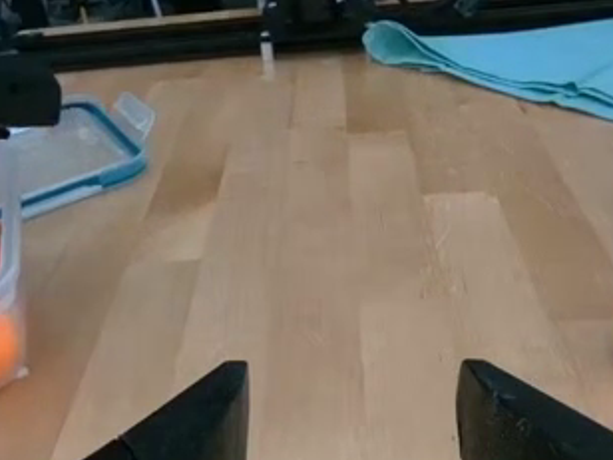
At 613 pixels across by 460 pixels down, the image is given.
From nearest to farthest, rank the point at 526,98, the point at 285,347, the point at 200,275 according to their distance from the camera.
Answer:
the point at 285,347, the point at 200,275, the point at 526,98

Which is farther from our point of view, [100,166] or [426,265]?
[100,166]

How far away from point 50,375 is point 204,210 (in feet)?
0.524

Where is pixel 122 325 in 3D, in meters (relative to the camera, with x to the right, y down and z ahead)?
(-0.100, 0.052, 0.345)

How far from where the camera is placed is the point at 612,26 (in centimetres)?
62.9

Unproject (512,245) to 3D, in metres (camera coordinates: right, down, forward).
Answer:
(0.119, 0.010, 0.375)

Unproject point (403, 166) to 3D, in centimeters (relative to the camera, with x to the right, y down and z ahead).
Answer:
(6.8, -4.4, 46.5)

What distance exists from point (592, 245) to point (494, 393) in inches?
12.29

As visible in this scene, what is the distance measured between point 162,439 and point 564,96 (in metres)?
0.519

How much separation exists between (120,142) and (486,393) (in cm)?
48.3

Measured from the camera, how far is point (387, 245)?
15.19 inches

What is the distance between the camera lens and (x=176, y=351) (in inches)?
12.72

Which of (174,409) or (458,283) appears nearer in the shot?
(174,409)

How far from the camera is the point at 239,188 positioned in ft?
1.509

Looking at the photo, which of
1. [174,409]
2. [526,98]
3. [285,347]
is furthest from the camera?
[526,98]

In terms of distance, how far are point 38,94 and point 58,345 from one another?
0.129 metres

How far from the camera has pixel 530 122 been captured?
50.7 centimetres

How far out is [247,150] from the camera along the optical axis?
19.98 inches

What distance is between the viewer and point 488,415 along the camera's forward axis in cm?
8.8

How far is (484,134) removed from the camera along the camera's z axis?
49.5 centimetres

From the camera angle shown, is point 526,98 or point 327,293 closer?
point 327,293

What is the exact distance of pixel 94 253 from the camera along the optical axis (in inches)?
16.00

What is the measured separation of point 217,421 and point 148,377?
24.4cm
